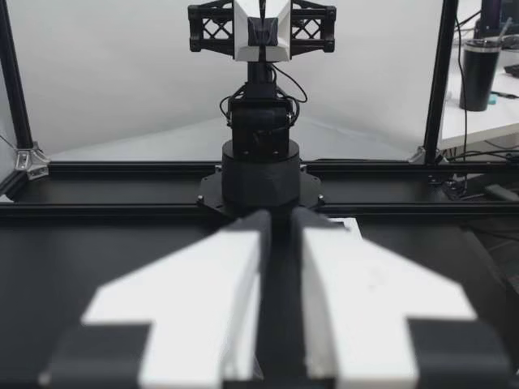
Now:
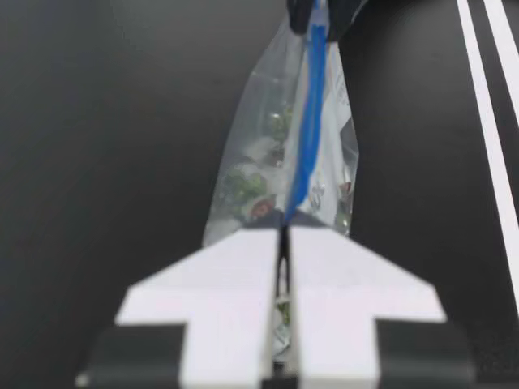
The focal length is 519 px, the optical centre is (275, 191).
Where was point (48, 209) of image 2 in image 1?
out of view
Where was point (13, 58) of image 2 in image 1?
[12, 340]
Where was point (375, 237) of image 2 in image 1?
out of view
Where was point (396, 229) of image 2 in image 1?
out of view
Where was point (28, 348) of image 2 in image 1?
out of view
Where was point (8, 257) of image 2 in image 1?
out of view
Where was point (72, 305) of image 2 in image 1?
out of view
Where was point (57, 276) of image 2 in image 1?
out of view
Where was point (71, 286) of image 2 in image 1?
out of view
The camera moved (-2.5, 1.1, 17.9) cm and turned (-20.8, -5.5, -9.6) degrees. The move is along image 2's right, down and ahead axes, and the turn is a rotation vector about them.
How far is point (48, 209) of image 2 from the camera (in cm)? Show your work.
Match in image 1: out of view, so can't triangulate
Depth ≈ 30.4 cm
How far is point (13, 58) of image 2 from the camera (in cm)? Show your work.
Match in image 1: (12, 340)
Lens distortion: small
Corrected for the turn = (12, 340) rotated by (20.8, 5.5, 9.6) degrees = (73, 107)
Parallax in x = 73 − 13 = 60 px
Pixels from centre = 73 − 275 = -202 px
Depth = (focal length × move right − pixels from centre × move ahead) / parallax = (519 × (-2.5) − (-202) × 17.9) / 60 = (-1297.5 − (-3615.8)) / 60 = 2318.3 / 60 = 38.6 cm
